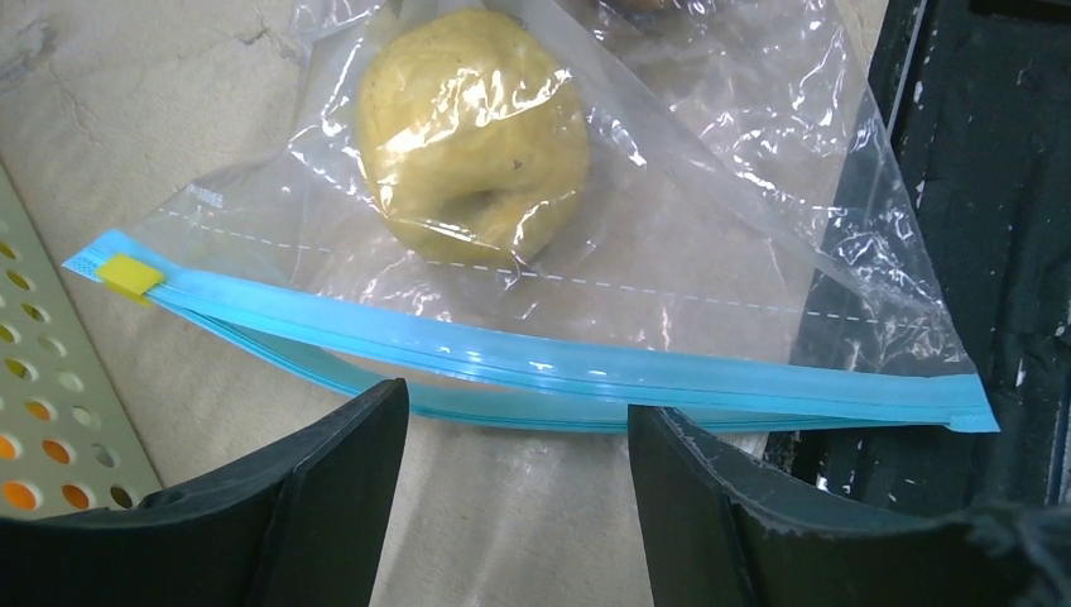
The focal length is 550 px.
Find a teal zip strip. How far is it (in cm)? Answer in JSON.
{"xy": [577, 372], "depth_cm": 13.9}
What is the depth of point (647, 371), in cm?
14.1
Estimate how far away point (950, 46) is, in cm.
20.9
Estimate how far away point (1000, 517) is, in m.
0.03
